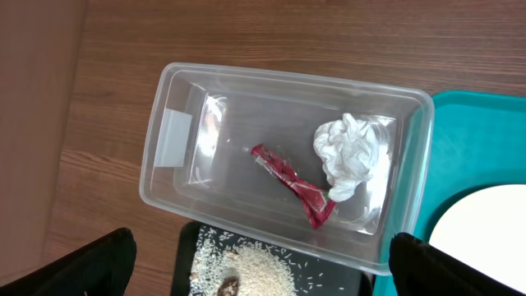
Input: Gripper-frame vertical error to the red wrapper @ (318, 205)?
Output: down by 151mm
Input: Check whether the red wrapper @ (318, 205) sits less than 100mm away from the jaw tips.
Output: nope
